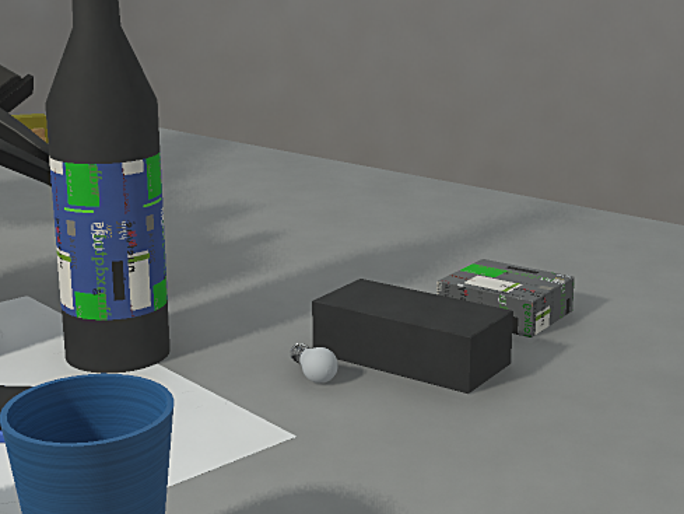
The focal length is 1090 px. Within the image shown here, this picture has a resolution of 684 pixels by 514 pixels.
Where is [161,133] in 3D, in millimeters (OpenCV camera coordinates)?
(-273, -186, 1645)

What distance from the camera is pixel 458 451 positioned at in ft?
2.15

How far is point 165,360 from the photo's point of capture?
2.592 feet

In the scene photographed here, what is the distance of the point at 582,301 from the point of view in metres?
0.91

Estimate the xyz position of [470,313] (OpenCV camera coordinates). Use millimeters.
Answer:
(90, 39, 764)

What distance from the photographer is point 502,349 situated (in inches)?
30.16

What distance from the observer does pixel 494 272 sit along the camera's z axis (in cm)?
88.9

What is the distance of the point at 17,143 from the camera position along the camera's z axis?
884mm

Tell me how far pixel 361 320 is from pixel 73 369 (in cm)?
20.8

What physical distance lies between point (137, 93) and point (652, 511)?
41.5 centimetres

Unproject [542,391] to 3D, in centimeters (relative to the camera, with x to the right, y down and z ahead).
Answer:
(13.4, 9.0, 73.7)

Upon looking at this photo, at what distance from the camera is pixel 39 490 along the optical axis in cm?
46.5

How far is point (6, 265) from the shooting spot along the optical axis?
1.01 meters

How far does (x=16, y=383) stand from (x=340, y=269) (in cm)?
34.0

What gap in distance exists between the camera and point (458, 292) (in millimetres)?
860
